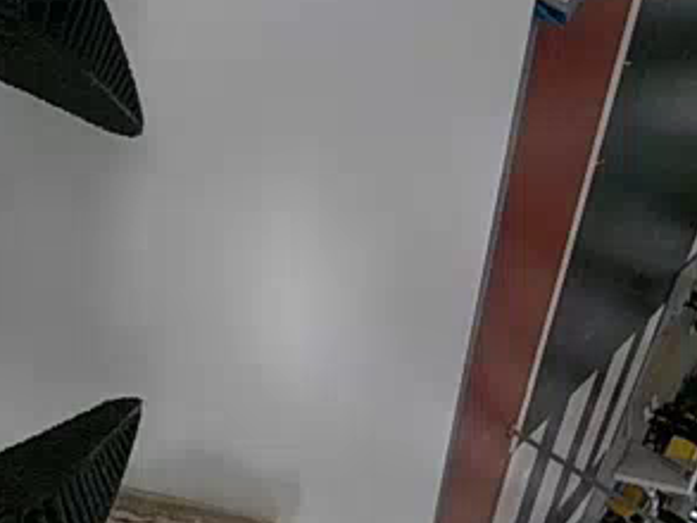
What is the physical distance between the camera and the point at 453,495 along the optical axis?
3019mm

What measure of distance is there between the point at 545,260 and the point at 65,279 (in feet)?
9.135

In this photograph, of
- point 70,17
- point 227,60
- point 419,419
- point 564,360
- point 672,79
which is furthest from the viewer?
point 564,360

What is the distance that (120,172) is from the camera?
221mm

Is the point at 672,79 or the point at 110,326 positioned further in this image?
the point at 672,79

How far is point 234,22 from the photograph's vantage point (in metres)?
0.231

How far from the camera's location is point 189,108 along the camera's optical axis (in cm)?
23.1

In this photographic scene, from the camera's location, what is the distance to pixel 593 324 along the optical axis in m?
3.854

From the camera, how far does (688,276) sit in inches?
231.22

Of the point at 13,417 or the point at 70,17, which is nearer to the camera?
the point at 70,17

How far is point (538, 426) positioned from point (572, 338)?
703 mm

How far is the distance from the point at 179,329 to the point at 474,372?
249.0cm

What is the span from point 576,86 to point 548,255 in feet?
2.854

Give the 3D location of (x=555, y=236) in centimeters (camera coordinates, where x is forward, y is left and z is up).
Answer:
(272.5, -109.4, 13.2)

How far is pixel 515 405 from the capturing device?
321.6cm

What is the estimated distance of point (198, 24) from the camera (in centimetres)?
22.0

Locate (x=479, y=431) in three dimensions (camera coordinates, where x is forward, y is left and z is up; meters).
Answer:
(2.946, -0.750, -0.979)

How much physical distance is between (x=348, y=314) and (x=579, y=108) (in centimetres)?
242.2

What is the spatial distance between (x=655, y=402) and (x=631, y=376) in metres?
1.840

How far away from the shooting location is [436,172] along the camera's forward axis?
1.235ft

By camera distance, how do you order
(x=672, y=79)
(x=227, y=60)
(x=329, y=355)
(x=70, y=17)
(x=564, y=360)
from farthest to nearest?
(x=564, y=360)
(x=672, y=79)
(x=329, y=355)
(x=227, y=60)
(x=70, y=17)

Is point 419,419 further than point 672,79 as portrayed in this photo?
No

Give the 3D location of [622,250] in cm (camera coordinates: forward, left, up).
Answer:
(367.6, -195.7, 7.6)
